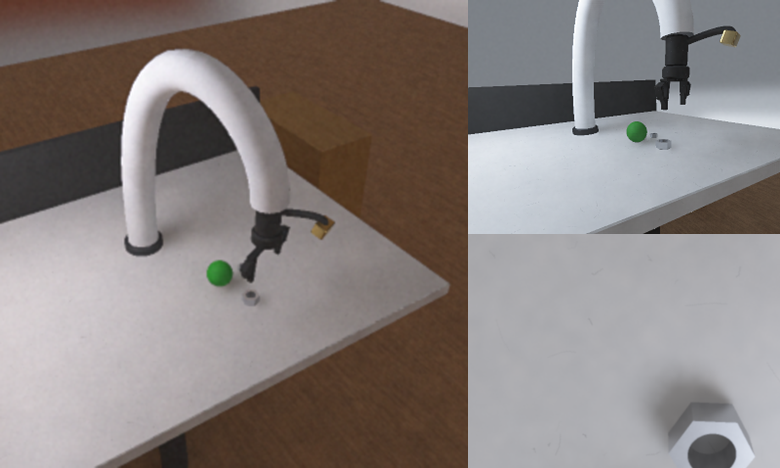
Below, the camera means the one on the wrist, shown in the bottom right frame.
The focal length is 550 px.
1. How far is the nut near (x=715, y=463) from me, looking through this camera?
around 0.245 m
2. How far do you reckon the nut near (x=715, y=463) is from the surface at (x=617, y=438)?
around 0.045 m
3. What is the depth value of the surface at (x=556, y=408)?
around 0.248 m
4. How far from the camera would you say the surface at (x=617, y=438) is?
around 0.252 m
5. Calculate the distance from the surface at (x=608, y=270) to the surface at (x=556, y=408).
around 0.068 m
